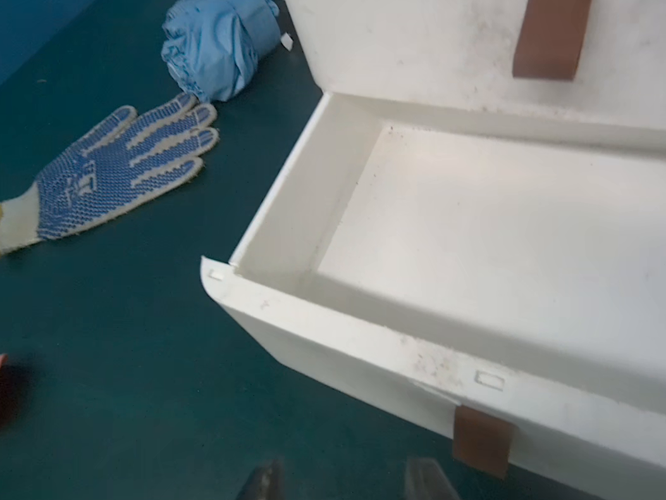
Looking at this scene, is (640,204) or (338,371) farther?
(640,204)

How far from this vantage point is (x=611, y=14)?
15.4cm

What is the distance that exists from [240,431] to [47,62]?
61.8cm

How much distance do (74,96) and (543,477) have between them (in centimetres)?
59.5

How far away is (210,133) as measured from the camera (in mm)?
394

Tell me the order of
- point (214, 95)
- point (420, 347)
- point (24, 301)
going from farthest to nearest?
point (214, 95) → point (24, 301) → point (420, 347)

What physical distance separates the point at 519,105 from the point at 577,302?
0.10 metres

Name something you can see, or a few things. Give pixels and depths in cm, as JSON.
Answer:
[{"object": "mat", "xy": [123, 319], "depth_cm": 30.6}]

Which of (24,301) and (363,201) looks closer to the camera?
(363,201)

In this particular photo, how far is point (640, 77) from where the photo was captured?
0.541 ft

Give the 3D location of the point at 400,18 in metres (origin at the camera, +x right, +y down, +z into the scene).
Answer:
(0.031, -0.099, 0.196)

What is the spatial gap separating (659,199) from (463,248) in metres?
0.11

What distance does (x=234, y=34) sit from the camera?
383mm

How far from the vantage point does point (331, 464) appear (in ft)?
0.71

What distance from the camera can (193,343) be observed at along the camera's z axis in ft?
0.92

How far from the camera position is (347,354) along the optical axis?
6.46 inches

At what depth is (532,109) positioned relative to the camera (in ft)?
0.64

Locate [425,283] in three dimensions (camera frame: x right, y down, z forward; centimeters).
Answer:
(5.5, 1.8, 25.1)
